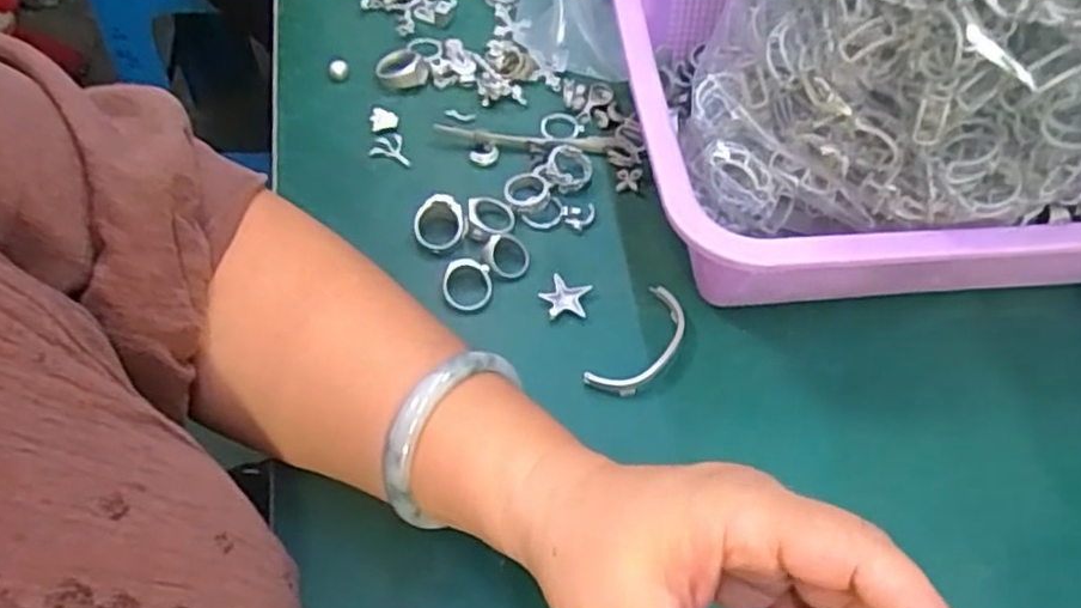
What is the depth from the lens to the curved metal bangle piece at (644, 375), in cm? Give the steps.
Opposite edges: (671, 292), (595, 391)
Real size across the line of sight ~ 5.9 cm
Size in the image = sqrt((671 - 595)**2 + (391 - 292)**2) = 125 px
Focal length ~ 790 px
Distance = focal length * real size / size in the image = 790 * 5.9 / 125 = 37.3 cm
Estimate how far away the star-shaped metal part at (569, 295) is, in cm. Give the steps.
Opposite edges: (538, 293), (590, 293)
Real size across the line of sight ~ 2.5 cm
Size in the image = 590 - 538 = 52 px
Distance = focal length * real size / size in the image = 790 * 2.5 / 52 = 38.0 cm
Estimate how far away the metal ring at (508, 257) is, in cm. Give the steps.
Opposite edges: (505, 233), (505, 281)
Real size across the line of sight ~ 2.4 cm
Size in the image = 281 - 233 = 48 px
Distance = focal length * real size / size in the image = 790 * 2.4 / 48 = 39.5 cm
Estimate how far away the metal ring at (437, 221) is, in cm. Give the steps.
Opposite edges: (439, 193), (439, 257)
Real size across the line of sight ~ 3.2 cm
Size in the image = 257 - 193 = 64 px
Distance = focal length * real size / size in the image = 790 * 3.2 / 64 = 39.5 cm
